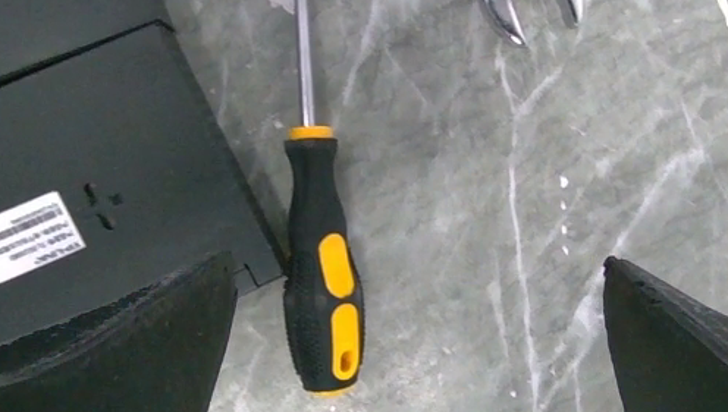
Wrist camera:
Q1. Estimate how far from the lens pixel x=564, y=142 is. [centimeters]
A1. approx. 26.5 cm

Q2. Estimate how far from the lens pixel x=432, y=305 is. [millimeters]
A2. approx. 268 mm

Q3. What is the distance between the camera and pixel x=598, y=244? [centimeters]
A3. approx. 27.0 cm

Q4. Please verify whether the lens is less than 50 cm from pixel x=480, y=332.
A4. yes

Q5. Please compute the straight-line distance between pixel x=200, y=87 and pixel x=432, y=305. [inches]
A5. approx. 5.0 in

